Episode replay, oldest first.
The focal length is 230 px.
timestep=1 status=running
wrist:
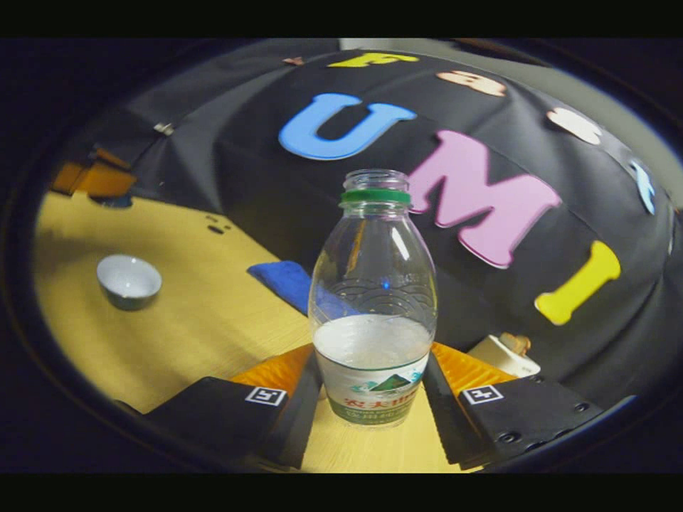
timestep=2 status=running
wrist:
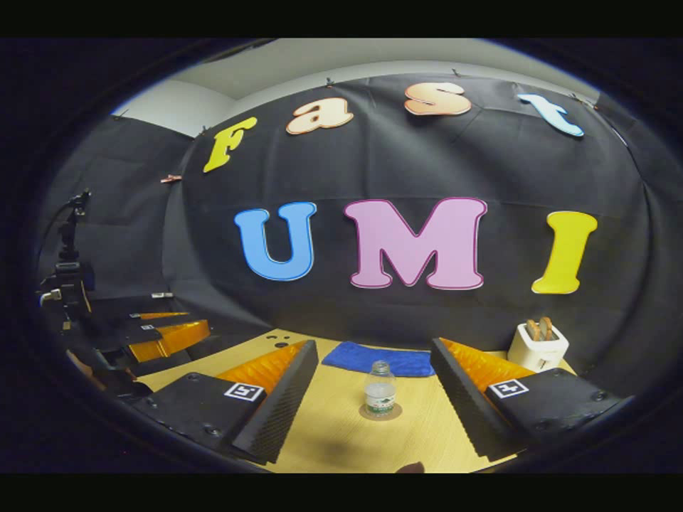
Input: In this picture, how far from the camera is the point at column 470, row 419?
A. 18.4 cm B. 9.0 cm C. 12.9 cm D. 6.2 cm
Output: D
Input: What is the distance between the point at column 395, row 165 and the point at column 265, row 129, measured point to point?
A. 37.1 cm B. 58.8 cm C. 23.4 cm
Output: B
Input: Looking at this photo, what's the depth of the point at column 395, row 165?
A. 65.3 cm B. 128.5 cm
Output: A
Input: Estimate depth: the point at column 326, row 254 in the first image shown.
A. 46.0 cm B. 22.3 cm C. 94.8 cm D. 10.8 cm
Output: D
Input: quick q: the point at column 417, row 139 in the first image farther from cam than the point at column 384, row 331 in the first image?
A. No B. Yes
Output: B
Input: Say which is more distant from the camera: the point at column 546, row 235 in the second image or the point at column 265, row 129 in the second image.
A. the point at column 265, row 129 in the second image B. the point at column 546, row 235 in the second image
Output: A
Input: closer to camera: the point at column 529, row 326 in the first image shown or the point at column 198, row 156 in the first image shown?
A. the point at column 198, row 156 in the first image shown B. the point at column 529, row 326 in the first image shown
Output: B
